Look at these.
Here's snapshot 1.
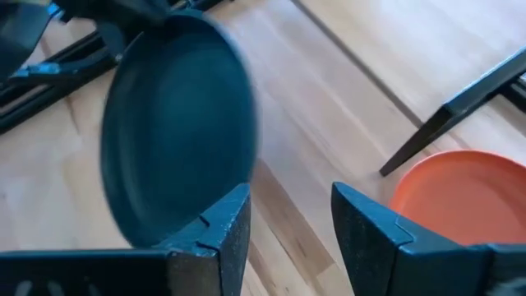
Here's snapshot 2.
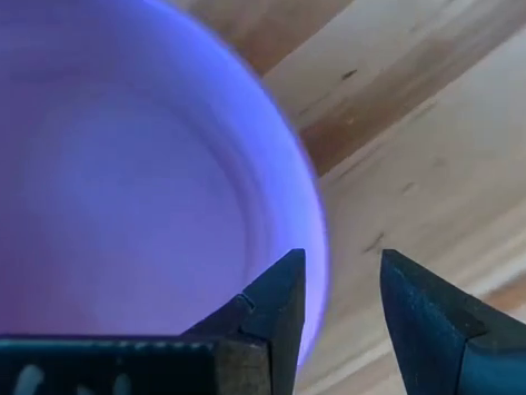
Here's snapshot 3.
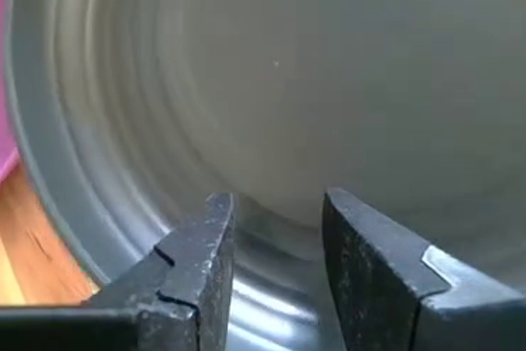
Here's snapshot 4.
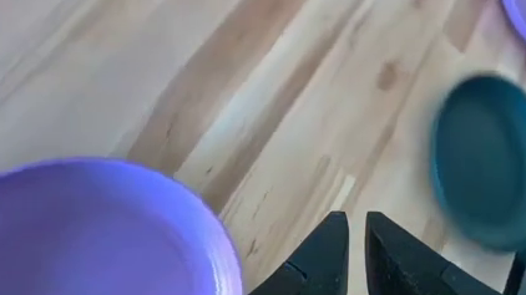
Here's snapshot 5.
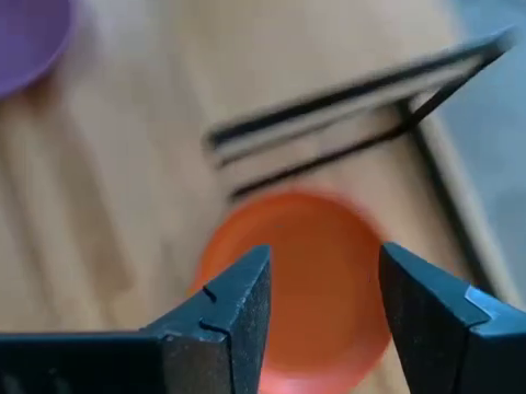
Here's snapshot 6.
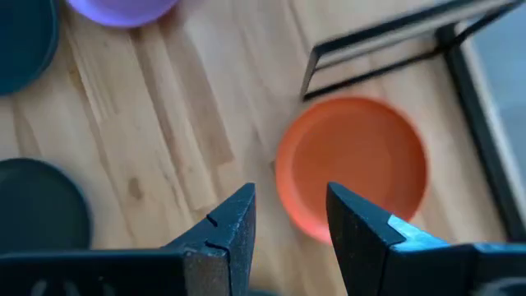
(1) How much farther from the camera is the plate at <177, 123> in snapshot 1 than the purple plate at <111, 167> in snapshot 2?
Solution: 0.088 metres.
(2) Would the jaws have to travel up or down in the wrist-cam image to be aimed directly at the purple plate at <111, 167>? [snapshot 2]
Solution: Up.
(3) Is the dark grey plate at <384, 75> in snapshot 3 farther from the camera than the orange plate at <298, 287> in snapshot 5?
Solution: No.
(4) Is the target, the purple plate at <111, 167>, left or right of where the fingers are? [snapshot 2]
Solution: Left.
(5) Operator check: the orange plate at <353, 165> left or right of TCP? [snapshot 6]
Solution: Right.
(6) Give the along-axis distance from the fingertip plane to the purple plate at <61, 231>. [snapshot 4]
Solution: 0.128 metres.
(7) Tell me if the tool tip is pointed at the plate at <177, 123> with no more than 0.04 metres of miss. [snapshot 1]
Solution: No.
